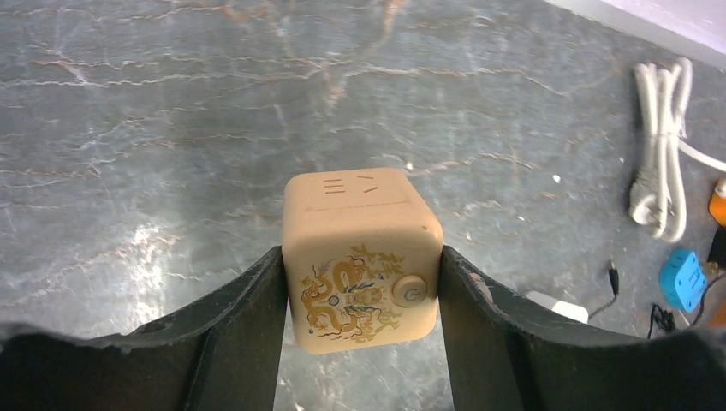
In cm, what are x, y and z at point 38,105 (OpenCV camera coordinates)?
(-16.2, -5.0, 18.0)

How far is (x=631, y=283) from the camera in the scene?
1.326 feet

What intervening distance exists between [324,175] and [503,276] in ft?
0.733

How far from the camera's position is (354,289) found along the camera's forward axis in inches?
4.98

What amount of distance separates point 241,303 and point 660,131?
42.2 cm

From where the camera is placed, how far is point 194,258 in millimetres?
216

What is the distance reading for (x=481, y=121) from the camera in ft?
0.971

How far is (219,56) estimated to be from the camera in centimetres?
21.2

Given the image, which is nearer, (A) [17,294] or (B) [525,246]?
(A) [17,294]

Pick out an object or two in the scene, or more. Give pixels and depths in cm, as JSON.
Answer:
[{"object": "tan cube socket", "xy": [350, 205], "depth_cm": 13.2}]

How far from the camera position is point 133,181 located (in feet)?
0.655

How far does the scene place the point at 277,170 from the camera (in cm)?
23.2

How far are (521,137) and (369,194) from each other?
0.739 ft

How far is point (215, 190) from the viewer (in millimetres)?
218

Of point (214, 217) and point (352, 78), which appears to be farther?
point (352, 78)

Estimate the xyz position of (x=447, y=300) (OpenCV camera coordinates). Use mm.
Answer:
(25, 30, 118)

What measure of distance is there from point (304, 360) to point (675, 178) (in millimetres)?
374
